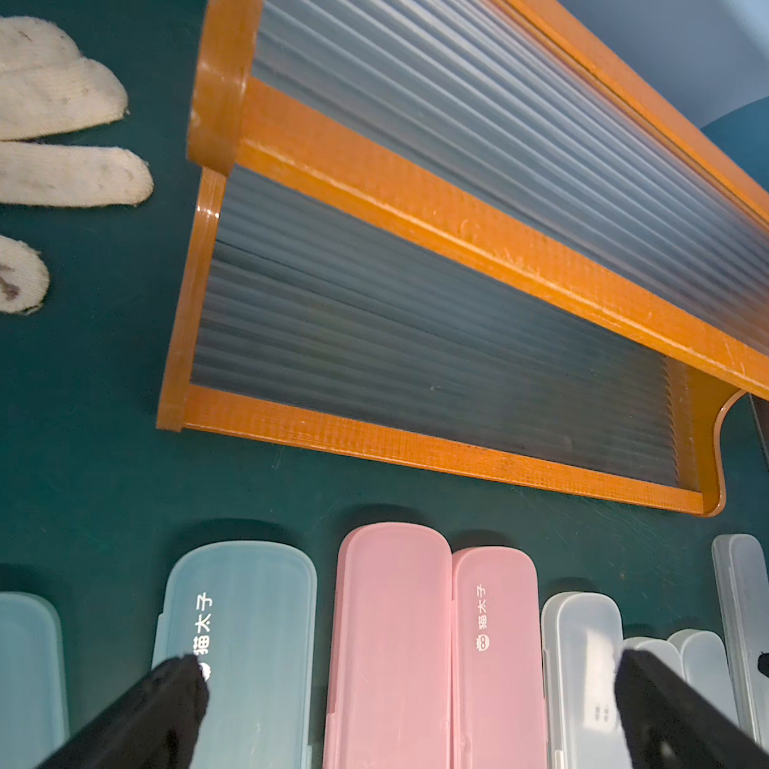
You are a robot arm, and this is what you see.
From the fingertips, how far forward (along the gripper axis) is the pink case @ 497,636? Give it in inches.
5.2 inches
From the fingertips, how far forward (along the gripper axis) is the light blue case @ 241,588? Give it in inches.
3.6 inches
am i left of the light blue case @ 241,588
No
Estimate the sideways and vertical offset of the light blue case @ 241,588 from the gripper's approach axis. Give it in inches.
3.3 inches left, then 3.2 inches down
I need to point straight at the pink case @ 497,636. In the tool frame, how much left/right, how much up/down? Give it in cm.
5.8 centimetres right, then 16.5 centimetres down
